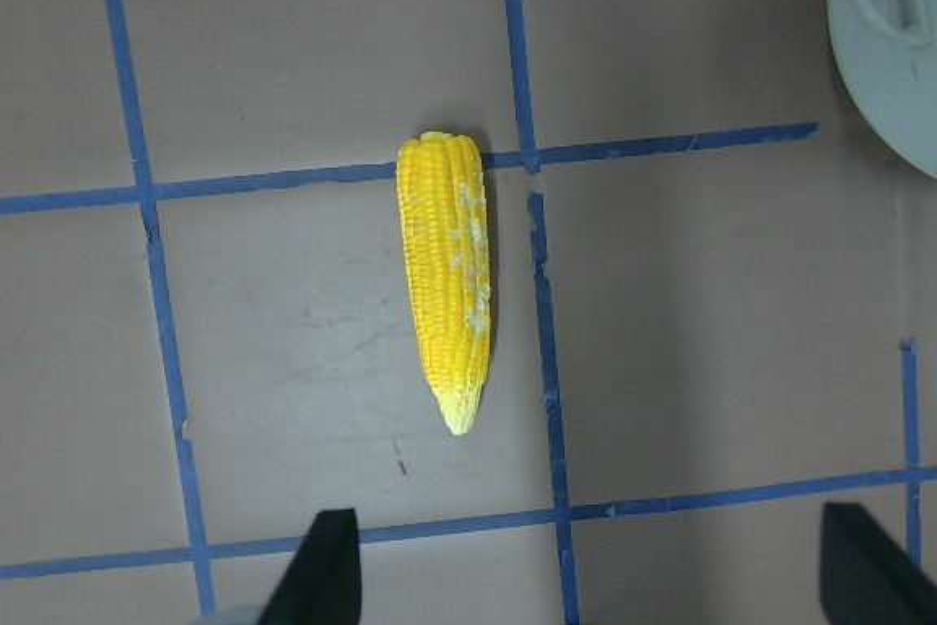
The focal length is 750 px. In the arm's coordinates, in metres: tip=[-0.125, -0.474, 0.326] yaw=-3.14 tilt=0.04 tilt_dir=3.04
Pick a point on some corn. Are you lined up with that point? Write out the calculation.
Corn: pixel (440, 165)
Where the gripper would land: (522, 285)
Error right in the image ≈ -0.049 m
Error up in the image ≈ 0.078 m
Image right, in the arm's axes = (cos(yaw), sin(yaw)) = (cos(-3.14), sin(-3.14)) = (-1.000, -0.002)
Image up, in the arm's axes = (-sin(yaw), cos(yaw)) = (0.002, -1.000)
Move = error right × image right + error up × image up = -0.049 × (-1.000, -0.002) + 0.078 × (0.002, -1.000) = (0.049, -0.078) m
Goal = tip + move = (-0.125, -0.474) + (0.049, -0.078) = (-0.076, -0.552) m
Distance to move = √(0.049² + (-0.078)²) = 0.092 m
Lined up (within 0.02 m)? 0.092 ≥ 0.02, so no
